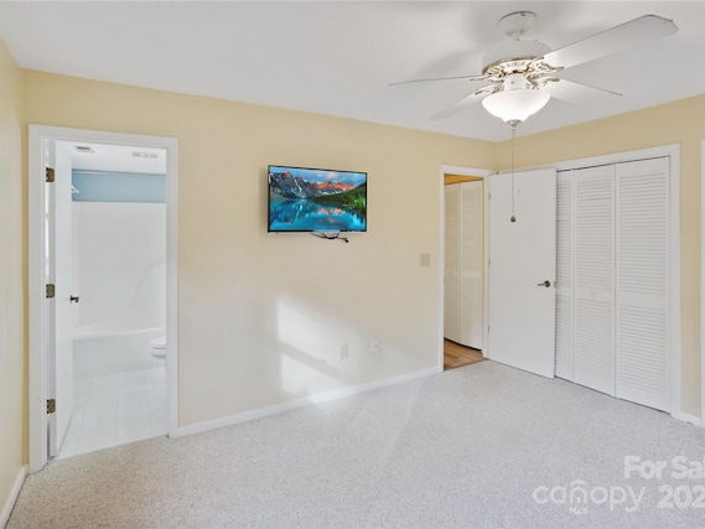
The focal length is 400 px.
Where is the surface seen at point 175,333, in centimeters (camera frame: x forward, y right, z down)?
(277, -121, 47)

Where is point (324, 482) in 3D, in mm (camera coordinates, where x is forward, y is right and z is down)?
(2263, -159, 1221)

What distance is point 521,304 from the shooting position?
4037 mm

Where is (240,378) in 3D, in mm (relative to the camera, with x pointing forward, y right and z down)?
(3016, -830, 850)

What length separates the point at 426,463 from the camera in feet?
7.96

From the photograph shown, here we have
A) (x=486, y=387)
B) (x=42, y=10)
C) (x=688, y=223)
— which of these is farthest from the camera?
(x=486, y=387)

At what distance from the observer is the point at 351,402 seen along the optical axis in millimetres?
3371

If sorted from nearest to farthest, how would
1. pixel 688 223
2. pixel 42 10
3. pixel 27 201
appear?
pixel 42 10, pixel 27 201, pixel 688 223

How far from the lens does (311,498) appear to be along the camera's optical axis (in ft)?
6.99

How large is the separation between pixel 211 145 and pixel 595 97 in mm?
2358

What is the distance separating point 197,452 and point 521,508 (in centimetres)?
192

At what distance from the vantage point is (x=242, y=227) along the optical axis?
117 inches

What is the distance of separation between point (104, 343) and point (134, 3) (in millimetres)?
3440

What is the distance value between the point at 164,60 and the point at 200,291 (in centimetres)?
145

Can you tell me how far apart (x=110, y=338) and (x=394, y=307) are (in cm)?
290

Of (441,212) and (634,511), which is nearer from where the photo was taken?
(634,511)

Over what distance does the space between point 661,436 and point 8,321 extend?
13.2 ft

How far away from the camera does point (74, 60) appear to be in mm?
2237

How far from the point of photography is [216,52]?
2170 millimetres

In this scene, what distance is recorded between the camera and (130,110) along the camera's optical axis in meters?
2.61

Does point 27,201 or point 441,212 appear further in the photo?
point 441,212

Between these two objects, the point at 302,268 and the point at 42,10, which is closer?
the point at 42,10

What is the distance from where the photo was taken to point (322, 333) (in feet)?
11.0
